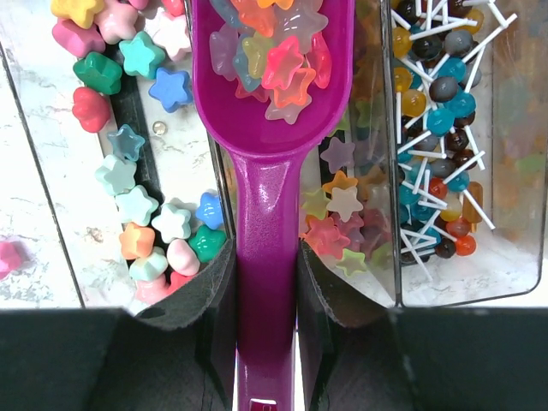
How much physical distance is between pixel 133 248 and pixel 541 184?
0.839 ft

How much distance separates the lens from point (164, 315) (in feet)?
0.24

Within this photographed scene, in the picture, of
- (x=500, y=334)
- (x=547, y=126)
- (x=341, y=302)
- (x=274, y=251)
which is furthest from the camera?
(x=547, y=126)

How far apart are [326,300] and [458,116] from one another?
15.9 centimetres

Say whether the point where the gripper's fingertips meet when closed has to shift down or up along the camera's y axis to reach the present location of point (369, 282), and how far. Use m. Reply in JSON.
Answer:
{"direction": "down", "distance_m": 0.029}

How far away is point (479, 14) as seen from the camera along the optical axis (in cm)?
18.2

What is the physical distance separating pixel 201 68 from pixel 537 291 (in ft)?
0.94

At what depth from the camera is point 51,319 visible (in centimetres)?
3.3

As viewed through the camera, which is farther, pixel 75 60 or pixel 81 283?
pixel 81 283

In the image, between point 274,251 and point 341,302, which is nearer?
point 341,302

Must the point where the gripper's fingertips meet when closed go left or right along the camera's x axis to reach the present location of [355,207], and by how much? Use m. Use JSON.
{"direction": "right", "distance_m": 0.053}

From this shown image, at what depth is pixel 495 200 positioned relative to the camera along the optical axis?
0.22 m

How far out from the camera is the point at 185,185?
0.689 feet

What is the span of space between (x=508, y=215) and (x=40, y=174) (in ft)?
0.99

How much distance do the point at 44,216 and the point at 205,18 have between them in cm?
17.0

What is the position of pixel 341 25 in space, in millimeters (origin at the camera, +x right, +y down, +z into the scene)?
(23, -60, 111)

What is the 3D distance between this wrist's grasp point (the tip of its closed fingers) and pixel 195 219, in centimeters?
8.0

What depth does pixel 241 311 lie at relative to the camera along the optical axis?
122 millimetres

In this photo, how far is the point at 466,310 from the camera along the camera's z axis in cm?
3.4

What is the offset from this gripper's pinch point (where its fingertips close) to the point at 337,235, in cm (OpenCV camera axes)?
(4.3, -0.3, 6.0)

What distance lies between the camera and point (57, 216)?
21.0 cm

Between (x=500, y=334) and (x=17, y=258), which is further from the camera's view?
(x=17, y=258)

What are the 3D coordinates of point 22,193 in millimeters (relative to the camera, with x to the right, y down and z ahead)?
(-155, -8, 206)

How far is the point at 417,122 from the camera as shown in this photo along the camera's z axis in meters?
0.19

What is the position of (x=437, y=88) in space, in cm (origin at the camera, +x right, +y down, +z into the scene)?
(8.9, -6.3, 17.9)

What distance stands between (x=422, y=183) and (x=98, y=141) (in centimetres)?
20.1

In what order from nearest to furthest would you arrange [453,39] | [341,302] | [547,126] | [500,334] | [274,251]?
[500,334] → [341,302] → [274,251] → [453,39] → [547,126]
